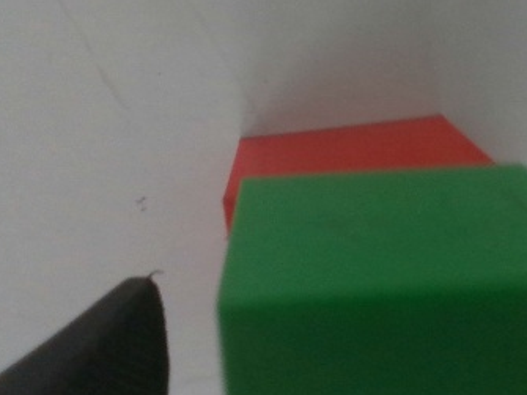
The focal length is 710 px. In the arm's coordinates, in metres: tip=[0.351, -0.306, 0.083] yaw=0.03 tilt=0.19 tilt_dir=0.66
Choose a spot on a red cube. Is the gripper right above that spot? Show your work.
Red cube: pixel (351, 158)
Where the gripper would land: (334, 203)
Gap right in the picture ≈ 0.002 m
Gap up in the picture ≈ 0.016 m
Picture right, in the arm's axes = (cos(yaw), sin(yaw)) = (cos(0.03), sin(0.03)) = (1.000, 0.030)
Picture up, in the arm's axes = (-sin(yaw), cos(yaw)) = (-0.030, 1.000)
Move = gap right * picture right + gap up * picture up = 0.002 * (1.000, 0.030) + 0.016 * (-0.030, 1.000) = (0.002, 0.016) m
Target = tip + move = (0.351, -0.306) + (0.002, 0.016) = (0.353, -0.290) m
Length of the move = sqrt(0.002^2 + 0.016^2) = 0.016 m
Lined up (within 0.02 m)? 0.016 < 0.02, so yes
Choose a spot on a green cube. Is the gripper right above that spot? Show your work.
Green cube: pixel (438, 291)
Where the gripper would land: (334, 203)
Gap right in the picture ≈ 0.002 m
Gap up in the picture ≈ 0.021 m, after correcting for the viewing angle (in raw pixels, the point is below the landing spot)
Picture right, in the arm's axes = (cos(yaw), sin(yaw)) = (cos(0.03), sin(0.03)) = (1.000, 0.030)
Picture up, in the arm's axes = (-sin(yaw), cos(yaw)) = (-0.030, 1.000)
Move = gap right * picture right + gap up * picture up = 0.002 * (1.000, 0.030) + 0.021 * (-0.030, 1.000) = (0.001, 0.021) m
Target = tip + move = (0.351, -0.306) + (0.001, 0.021) = (0.352, -0.285) m
Length of the move = sqrt(0.001^2 + 0.021^2) = 0.021 m
Lined up (within 0.02 m)? 0.021 >= 0.02, so no
